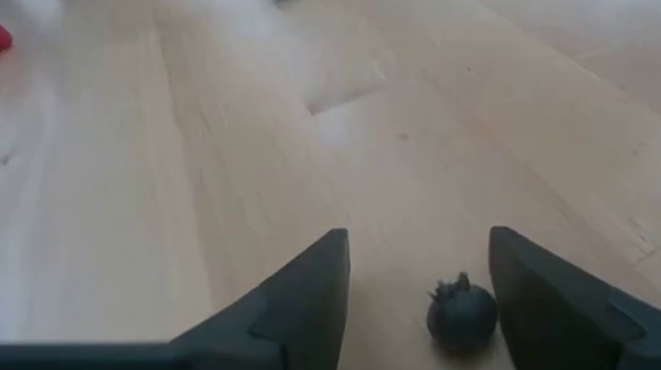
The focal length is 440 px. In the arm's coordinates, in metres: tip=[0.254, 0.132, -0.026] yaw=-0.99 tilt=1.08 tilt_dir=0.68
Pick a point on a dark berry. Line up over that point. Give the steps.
Dark berry: at (462, 314)
Spot straight below the gripper: (428, 245)
Offset right in the image ≈ 0.007 m
Offset up in the image ≈ -0.021 m
Image right, in the arm's axes = (cos(yaw), sin(yaw)) = (cos(-0.99), sin(-0.99)) = (0.549, -0.836)
Image up, in the arm's axes = (-sin(yaw), cos(yaw)) = (0.836, 0.549)
Move = offset right × image right + offset up × image up = 0.007 × (0.549, -0.836) + (-0.021) × (0.836, 0.549) = (-0.014, -0.017) m
Goal = tip + move = (0.254, 0.132) + (-0.014, -0.017) = (0.240, 0.115) m
Distance to move = √((-0.014)² + (-0.017)²) = 0.022 m
Lined up to begin with (within 0.02 m)? 0.022 ≥ 0.02, so no
